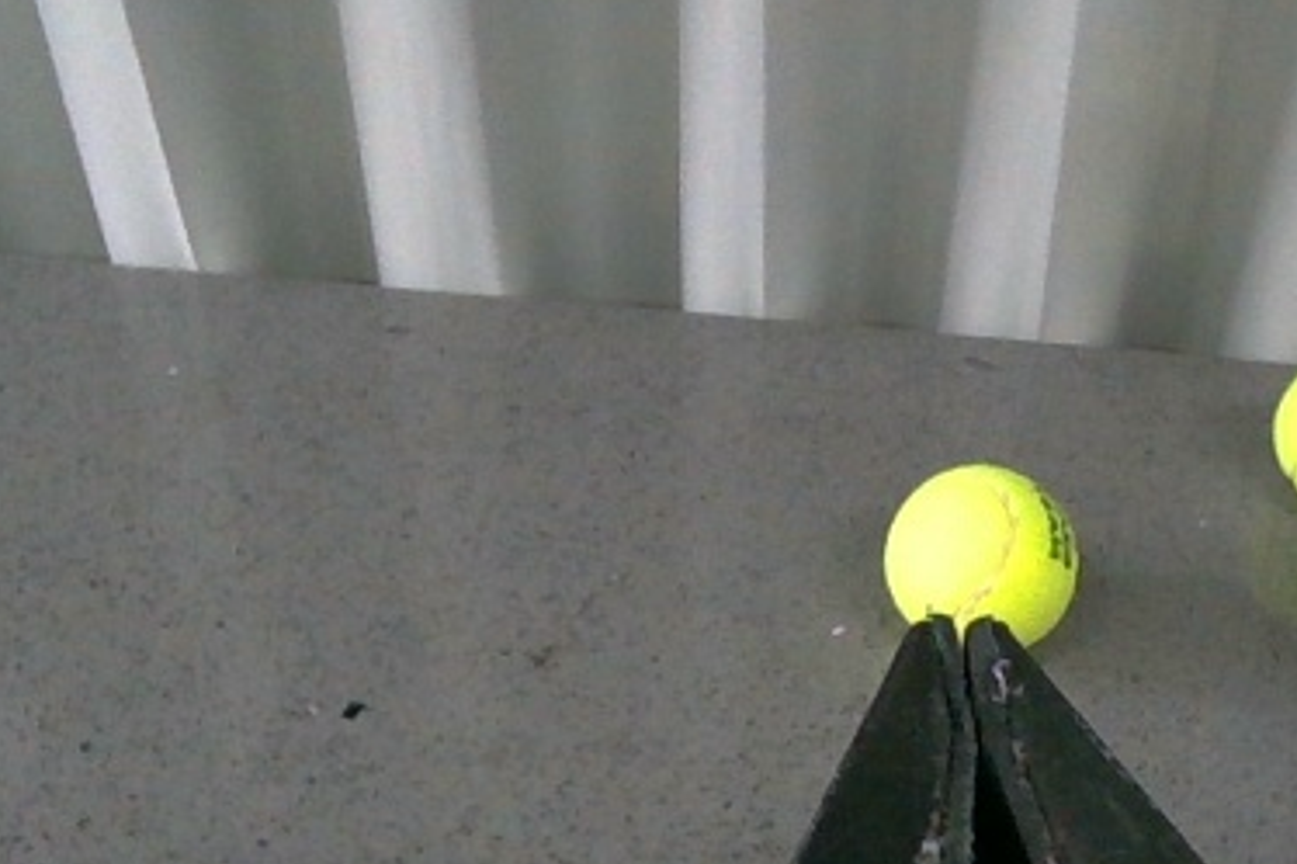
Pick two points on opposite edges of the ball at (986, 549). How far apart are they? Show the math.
True span ≈ 6.4 cm
Endpoints: (892, 530), (1076, 568)
Apparent span = √((1076 − 892)² + (568 − 530)²) = 188 px
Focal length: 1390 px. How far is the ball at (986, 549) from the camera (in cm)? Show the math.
Depth = focal length × true span ÷ apparent span = 1390 × 6.4 ÷ 188 = 47.3 cm
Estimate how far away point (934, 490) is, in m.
0.480
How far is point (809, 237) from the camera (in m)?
0.671
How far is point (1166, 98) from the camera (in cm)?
62.5
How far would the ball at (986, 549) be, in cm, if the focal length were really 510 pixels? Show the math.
Depth = focal length × true span ÷ apparent span = 510 × 6.4 ÷ 188 = 17.4 cm
